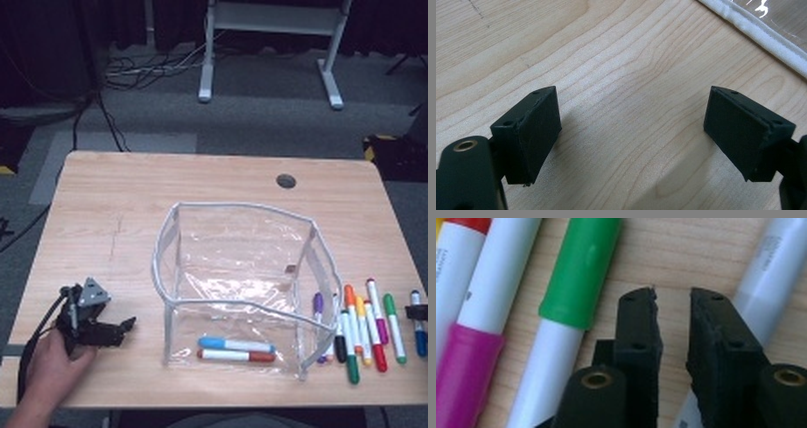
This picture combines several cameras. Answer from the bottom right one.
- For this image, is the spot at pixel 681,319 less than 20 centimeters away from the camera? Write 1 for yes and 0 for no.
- 1
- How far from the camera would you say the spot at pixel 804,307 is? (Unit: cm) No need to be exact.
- 12 centimeters
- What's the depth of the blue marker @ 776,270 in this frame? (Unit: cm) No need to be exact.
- 11 centimeters
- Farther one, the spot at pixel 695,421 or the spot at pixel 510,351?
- the spot at pixel 510,351
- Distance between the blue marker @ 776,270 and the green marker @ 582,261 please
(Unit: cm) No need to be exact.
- 6 centimeters
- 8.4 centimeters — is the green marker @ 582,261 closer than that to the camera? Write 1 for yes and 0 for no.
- 0
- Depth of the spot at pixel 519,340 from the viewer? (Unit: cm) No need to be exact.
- 13 centimeters
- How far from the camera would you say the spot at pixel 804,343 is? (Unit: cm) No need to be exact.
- 12 centimeters
